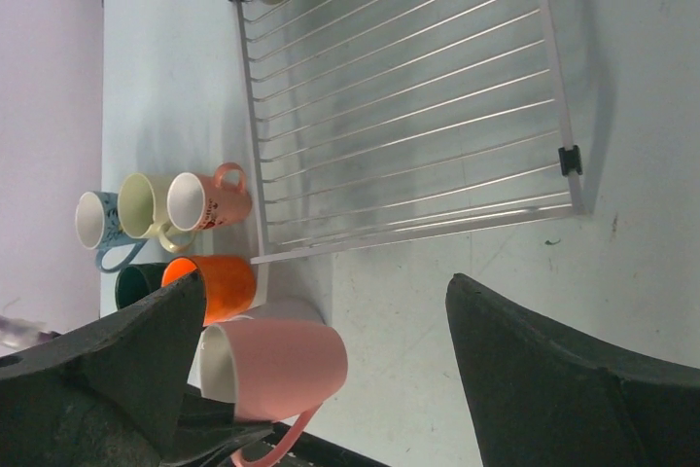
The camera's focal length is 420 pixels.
> Which way is the orange cup located at <227, 274> from the gripper, left or right?
Left, judging by the image.
> How far sideways must you move the gripper to be aligned with the handle located at <300, 423>?
For the handle located at <300, 423>: 0.022 m to the left.
> Compute the distance between the fingertips and the pink cup located at <272, 360>.
0.176 m, roughly.
> What's the forward offset of the handle located at <300, 423> from the fingertips along the tool axis?
The handle located at <300, 423> is 0.013 m ahead.
